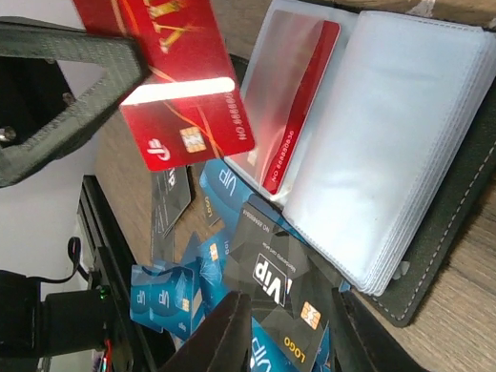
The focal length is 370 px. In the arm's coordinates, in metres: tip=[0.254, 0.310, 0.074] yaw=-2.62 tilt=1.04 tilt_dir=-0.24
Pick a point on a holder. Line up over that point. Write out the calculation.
Holder: at (400, 130)
Spot straight below the gripper: (416, 296)
Error right in the image ≈ 0.006 m, after correcting for the viewing angle (in raw pixels, the point is left of the landing spot)
Error up in the image ≈ 0.057 m
Image right, in the arm's axes = (cos(yaw), sin(yaw)) = (cos(-2.62), sin(-2.62)) = (-0.867, -0.498)
Image up, in the arm's axes = (-sin(yaw), cos(yaw)) = (0.498, -0.867)
Move = error right × image right + error up × image up = 0.006 × (-0.867, -0.498) + 0.057 × (0.498, -0.867) = (0.023, -0.052) m
Target = tip + move = (0.254, 0.310) + (0.023, -0.052) = (0.277, 0.258) m
Distance to move = √(0.023² + (-0.052)²) = 0.057 m
Lined up before moving (within 0.02 m)? 0.057 ≥ 0.02, so no
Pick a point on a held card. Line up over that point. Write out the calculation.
Held card: at (160, 54)
Spot straight below the gripper: (416, 296)
Error right in the image ≈ -0.058 m
Error up in the image ≈ 0.091 m
Image right, in the arm's axes = (cos(yaw), sin(yaw)) = (cos(-2.62), sin(-2.62)) = (-0.867, -0.498)
Image up, in the arm's axes = (-sin(yaw), cos(yaw)) = (0.498, -0.867)
Move = error right × image right + error up × image up = -0.058 × (-0.867, -0.498) + 0.091 × (0.498, -0.867) = (0.096, -0.050) m
Target = tip + move = (0.254, 0.310) + (0.096, -0.050) = (0.350, 0.260) m
Distance to move = √(0.096² + (-0.050)²) = 0.108 m
Lined up before moving (within 0.02 m)? 0.108 ≥ 0.02, so no
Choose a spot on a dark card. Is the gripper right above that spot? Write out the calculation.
Dark card: at (277, 294)
Spot straight below the gripper: (416, 296)
Error right in the image ≈ -0.081 m
Error up in the image ≈ -0.006 m
Image right, in the arm's axes = (cos(yaw), sin(yaw)) = (cos(-2.62), sin(-2.62)) = (-0.867, -0.498)
Image up, in the arm's axes = (-sin(yaw), cos(yaw)) = (0.498, -0.867)
Move = error right × image right + error up × image up = -0.081 × (-0.867, -0.498) + (-0.006) × (0.498, -0.867) = (0.067, 0.046) m
Target = tip + move = (0.254, 0.310) + (0.067, 0.046) = (0.321, 0.356) m
Distance to move = √(0.067² + 0.046²) = 0.081 m
Lined up (within 0.02 m)? 0.081 ≥ 0.02, so no
